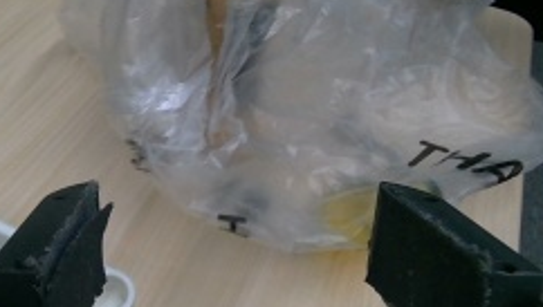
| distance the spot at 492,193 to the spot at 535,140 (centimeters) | 6.0 |
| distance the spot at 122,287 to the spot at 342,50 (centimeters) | 22.3 |
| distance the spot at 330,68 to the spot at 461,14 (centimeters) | 13.4 |
